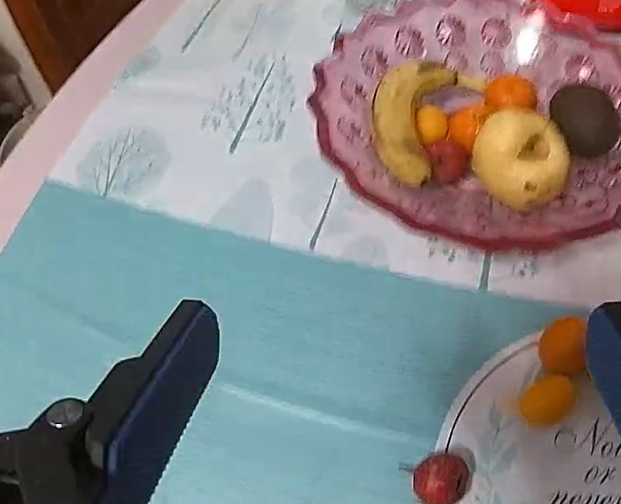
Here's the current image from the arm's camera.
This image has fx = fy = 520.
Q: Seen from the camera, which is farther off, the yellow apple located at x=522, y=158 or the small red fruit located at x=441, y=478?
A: yellow apple
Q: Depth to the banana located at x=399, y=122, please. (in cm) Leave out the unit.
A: 37
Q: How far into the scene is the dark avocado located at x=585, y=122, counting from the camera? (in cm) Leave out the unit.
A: 33
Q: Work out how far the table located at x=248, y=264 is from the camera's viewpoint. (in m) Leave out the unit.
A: 0.39
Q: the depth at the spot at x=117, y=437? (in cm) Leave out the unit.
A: 8
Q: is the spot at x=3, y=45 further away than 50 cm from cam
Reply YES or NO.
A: YES
